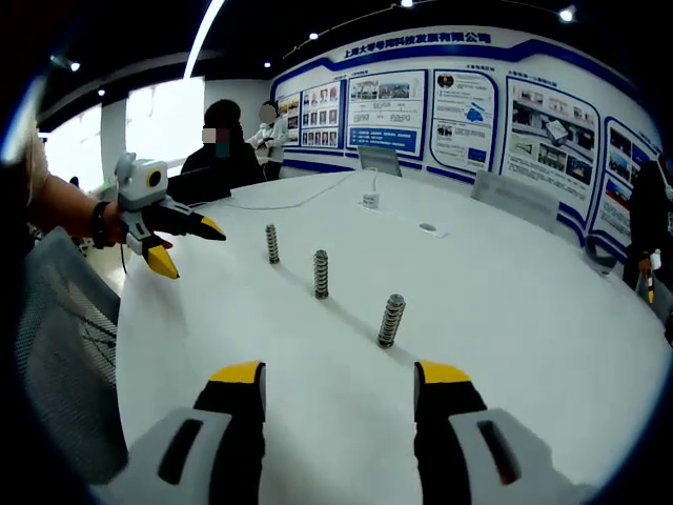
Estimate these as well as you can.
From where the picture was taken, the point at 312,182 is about 839 mm away.
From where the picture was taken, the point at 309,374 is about 169 mm away.
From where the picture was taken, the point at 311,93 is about 2825 mm away.
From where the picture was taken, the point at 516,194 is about 693 mm away.
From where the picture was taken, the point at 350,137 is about 2651 mm away.
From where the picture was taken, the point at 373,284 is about 285 mm away.
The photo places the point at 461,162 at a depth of 1743 mm.
